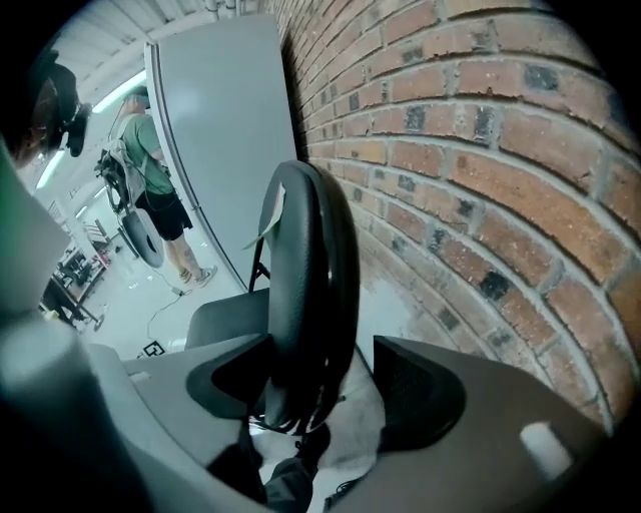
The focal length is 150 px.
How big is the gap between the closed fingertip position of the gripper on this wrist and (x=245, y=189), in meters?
0.661

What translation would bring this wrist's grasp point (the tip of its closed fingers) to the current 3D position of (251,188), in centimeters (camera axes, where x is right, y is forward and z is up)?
(-28.8, 47.1, 35.9)

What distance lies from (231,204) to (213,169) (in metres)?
0.164

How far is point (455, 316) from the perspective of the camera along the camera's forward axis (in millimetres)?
133

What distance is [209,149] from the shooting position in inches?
16.80

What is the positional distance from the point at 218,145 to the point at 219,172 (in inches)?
4.22

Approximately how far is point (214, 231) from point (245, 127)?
0.464 metres

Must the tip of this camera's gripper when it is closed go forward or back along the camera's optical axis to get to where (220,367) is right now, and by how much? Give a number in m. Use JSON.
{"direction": "back", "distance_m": 0.051}

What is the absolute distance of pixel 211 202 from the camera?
54.1cm

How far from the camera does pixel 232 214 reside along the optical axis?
605 mm

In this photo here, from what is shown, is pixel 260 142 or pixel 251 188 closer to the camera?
pixel 260 142

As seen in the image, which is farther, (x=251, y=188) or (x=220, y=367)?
(x=251, y=188)

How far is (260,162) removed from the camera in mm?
532

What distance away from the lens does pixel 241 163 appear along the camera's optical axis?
506 mm

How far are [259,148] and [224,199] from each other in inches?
10.10

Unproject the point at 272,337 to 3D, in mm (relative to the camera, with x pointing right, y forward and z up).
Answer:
(-34, 97, -54)

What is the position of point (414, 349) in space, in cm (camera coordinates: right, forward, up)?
(5.4, 7.3, -5.2)

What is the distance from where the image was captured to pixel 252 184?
1.868ft

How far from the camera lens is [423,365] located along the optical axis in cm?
5.6

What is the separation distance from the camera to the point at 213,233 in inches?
24.38

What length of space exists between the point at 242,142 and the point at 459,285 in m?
0.740

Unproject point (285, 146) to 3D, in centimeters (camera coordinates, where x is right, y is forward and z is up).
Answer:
(-14.4, 52.8, 46.8)

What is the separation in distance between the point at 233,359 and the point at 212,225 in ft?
2.378

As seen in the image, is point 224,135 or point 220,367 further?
point 224,135
